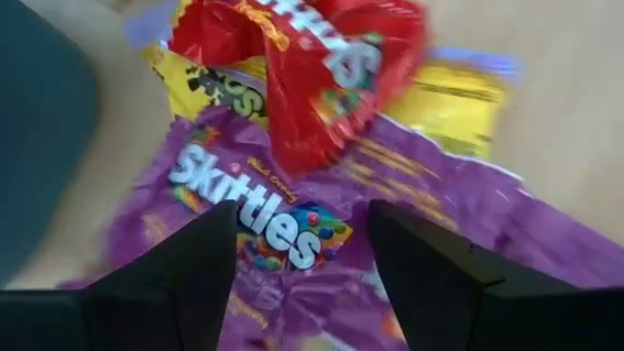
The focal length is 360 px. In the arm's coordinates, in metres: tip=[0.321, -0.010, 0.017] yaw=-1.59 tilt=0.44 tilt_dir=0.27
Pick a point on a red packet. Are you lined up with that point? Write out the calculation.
Red packet: pixel (305, 55)
Going straight down, the gripper lands at: (307, 218)
Offset right in the picture ≈ 0.000 m
Offset up in the picture ≈ 0.046 m
Picture right, in the arm's axes = (cos(yaw), sin(yaw)) = (cos(-1.59), sin(-1.59)) = (-0.019, -1.000)
Picture up, in the arm's axes = (-sin(yaw), cos(yaw)) = (1.000, -0.019)
Move = offset right × picture right + offset up × picture up = 0.000 × (-0.019, -1.000) + 0.046 × (1.000, -0.019) = (0.046, -0.001) m
Target = tip + move = (0.321, -0.010) + (0.046, -0.001) = (0.367, -0.011) m
Length of the move = √(0.046² + (-0.001)²) = 0.046 m
Lined up (within 0.02 m)? 0.046 ≥ 0.02, so no
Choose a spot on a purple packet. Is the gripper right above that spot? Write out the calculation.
Purple packet: pixel (272, 219)
Going straight down, the gripper lands at: (307, 218)
Offset right in the picture ≈ -0.011 m
Offset up in the picture ≈ 0.001 m
Picture right, in the arm's axes = (cos(yaw), sin(yaw)) = (cos(-1.59), sin(-1.59)) = (-0.019, -1.000)
Picture up, in the arm's axes = (-sin(yaw), cos(yaw)) = (1.000, -0.019)
Move = offset right × picture right + offset up × picture up = -0.011 × (-0.019, -1.000) + 0.001 × (1.000, -0.019) = (0.001, 0.011) m
Target = tip + move = (0.321, -0.010) + (0.001, 0.011) = (0.322, 0.001) m
Length of the move = √(0.001² + 0.011²) = 0.011 m
Lined up (within 0.02 m)? 0.011 < 0.02, so yes
